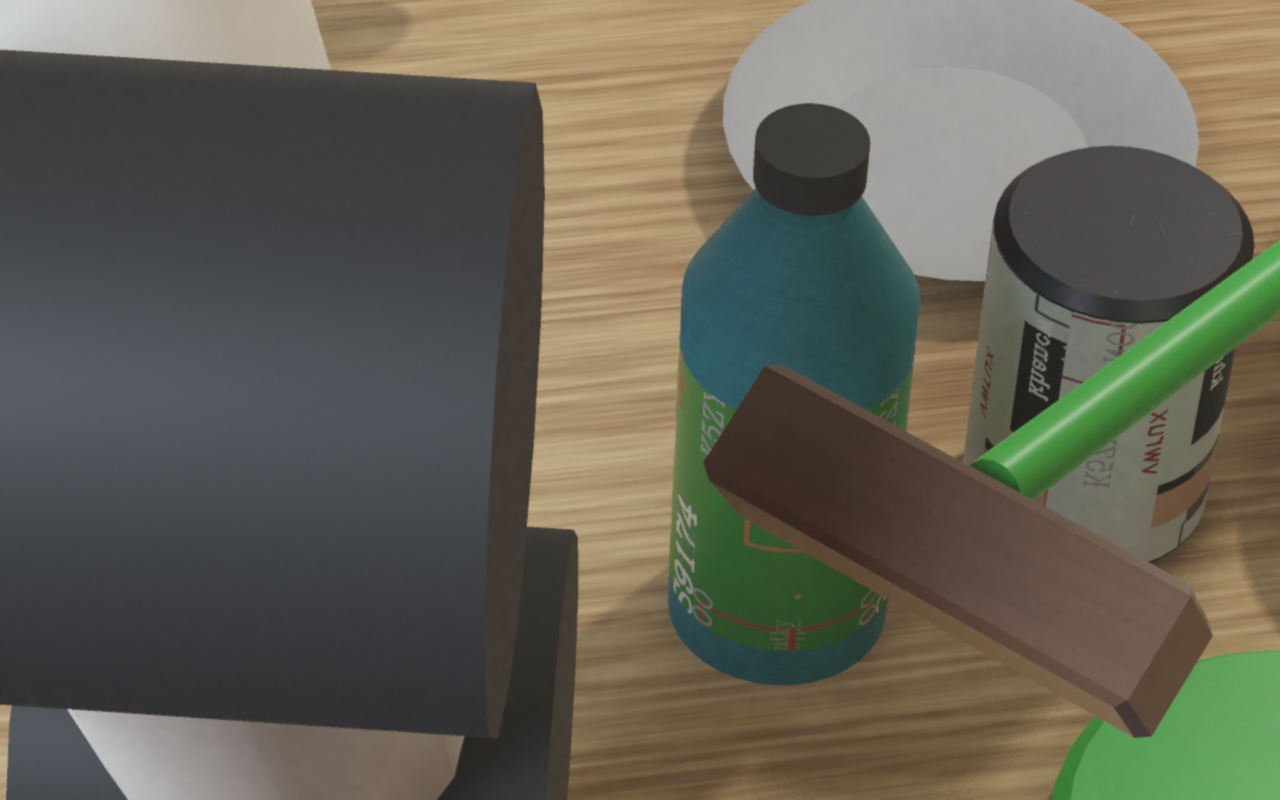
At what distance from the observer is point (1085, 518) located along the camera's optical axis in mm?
1045

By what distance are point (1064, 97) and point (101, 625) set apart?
2.425ft

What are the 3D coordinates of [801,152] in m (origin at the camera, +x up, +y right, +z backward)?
(0.064, 0.042, -0.926)

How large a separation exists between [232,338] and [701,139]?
702 millimetres

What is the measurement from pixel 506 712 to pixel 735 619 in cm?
28.3

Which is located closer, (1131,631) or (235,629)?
(235,629)

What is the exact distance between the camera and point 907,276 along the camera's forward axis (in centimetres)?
96.3

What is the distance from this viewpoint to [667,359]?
1127 millimetres

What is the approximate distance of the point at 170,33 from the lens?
598 millimetres

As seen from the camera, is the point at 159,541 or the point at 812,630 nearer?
the point at 159,541

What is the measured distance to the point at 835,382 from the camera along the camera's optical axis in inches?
37.32

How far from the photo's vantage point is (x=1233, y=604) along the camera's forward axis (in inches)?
41.67

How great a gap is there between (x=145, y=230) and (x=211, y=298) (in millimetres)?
15

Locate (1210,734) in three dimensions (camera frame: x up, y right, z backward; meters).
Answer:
(-0.093, 0.159, -0.999)

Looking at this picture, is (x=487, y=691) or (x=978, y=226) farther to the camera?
(x=978, y=226)

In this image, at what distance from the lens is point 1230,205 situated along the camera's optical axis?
101.9cm

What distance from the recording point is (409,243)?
1.694ft
